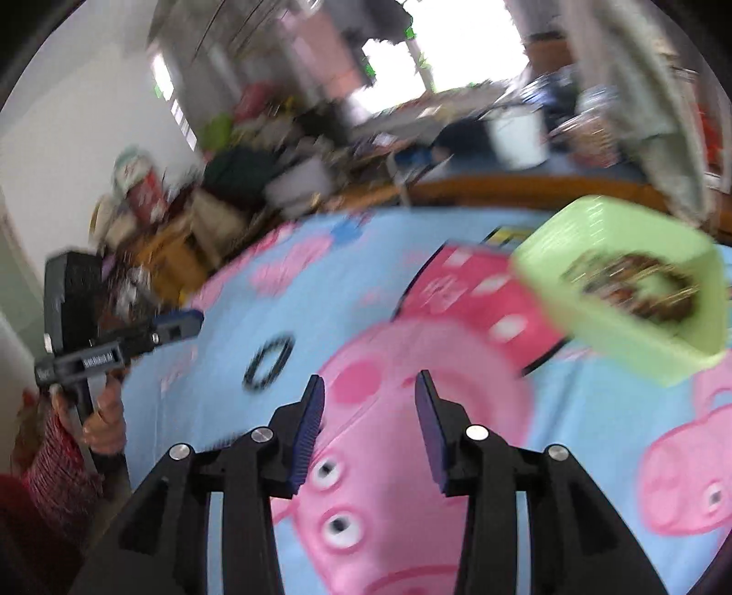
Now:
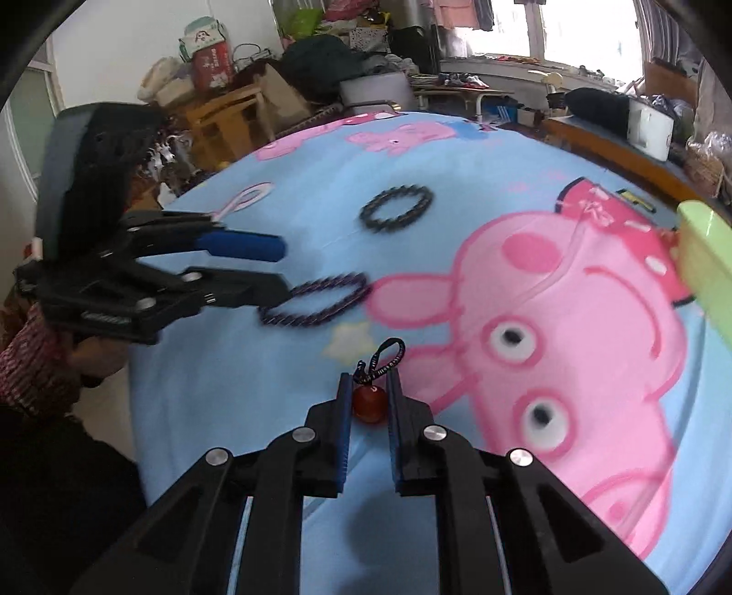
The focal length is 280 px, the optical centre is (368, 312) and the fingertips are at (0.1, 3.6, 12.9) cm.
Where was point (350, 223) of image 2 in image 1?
[239, 385]
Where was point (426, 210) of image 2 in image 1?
[287, 358]
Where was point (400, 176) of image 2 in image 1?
[275, 324]
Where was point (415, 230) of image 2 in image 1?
[276, 384]
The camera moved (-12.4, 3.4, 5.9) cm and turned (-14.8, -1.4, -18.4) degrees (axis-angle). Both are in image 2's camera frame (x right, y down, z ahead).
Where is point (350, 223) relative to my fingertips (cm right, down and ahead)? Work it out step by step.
In image 1: (239, 385)
Lens distortion: too large to triangulate
Depth by eye ≈ 22.0 cm
Right of the camera ≈ -1.5 cm
Down from the camera ≈ -7.2 cm
From the fingertips = (right, down, depth) - fingertips = (-1.5, -7.2, 22.0) - (0.1, 3.6, 12.9) = (-1.6, -10.8, 9.1) cm
Would closing now pinch that exact spot? no
